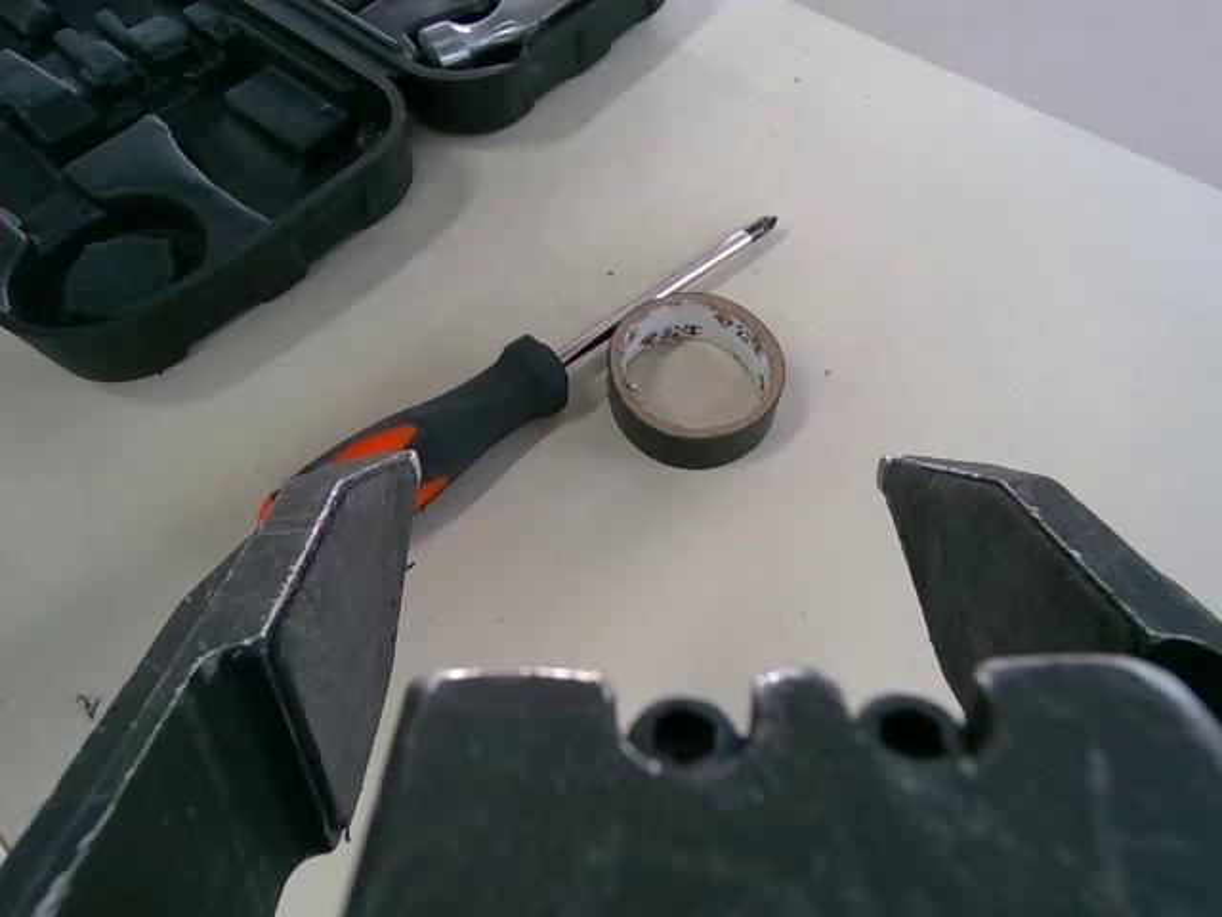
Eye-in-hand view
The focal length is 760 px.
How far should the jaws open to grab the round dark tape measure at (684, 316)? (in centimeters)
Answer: 4.9
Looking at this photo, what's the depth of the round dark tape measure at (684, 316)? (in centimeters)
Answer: 23.3
